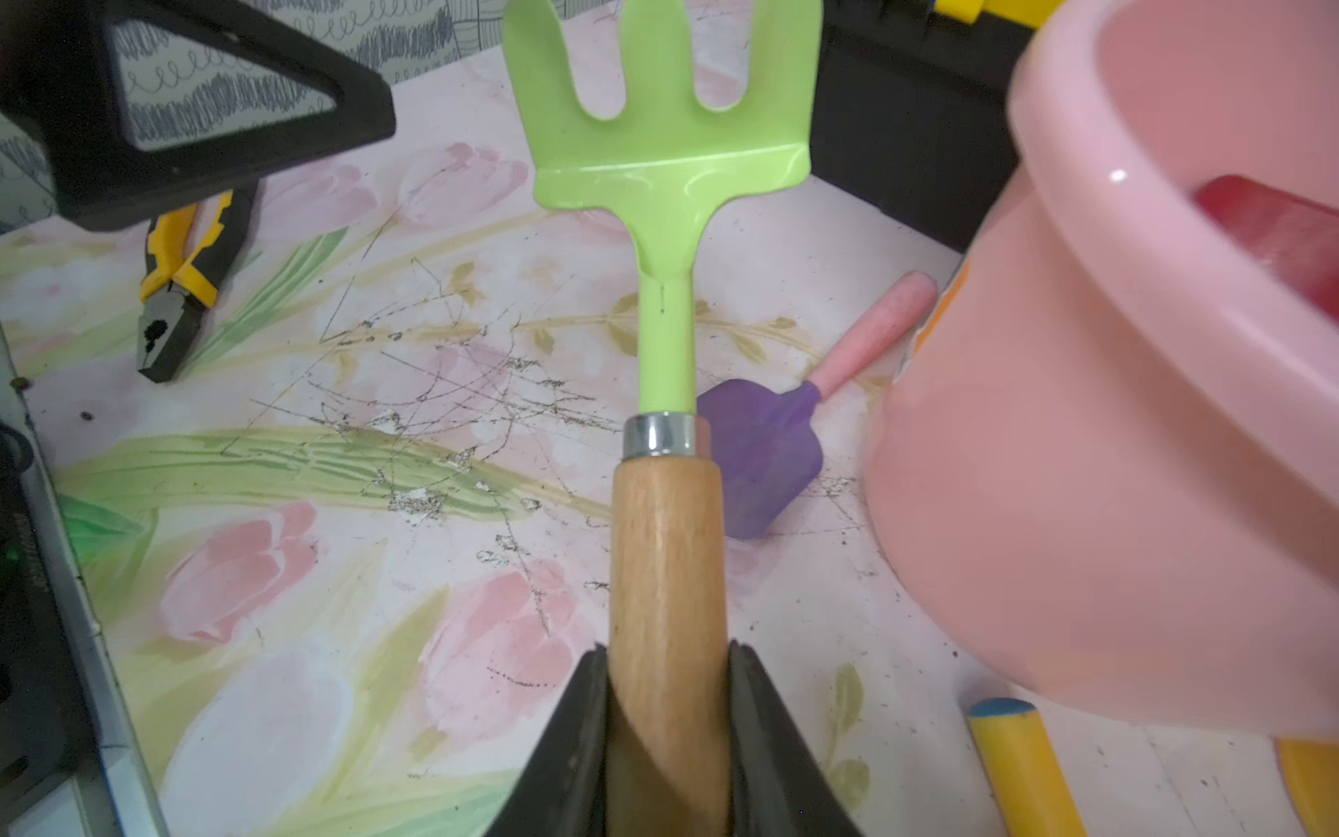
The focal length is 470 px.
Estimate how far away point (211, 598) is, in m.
0.213
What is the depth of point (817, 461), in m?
0.248
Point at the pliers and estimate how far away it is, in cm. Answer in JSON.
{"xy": [178, 289], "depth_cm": 28.0}
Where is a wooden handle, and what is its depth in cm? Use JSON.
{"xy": [667, 759], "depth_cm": 6.5}
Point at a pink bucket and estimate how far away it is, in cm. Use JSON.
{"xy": [1104, 460], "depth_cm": 10.8}
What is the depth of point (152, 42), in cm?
34.8
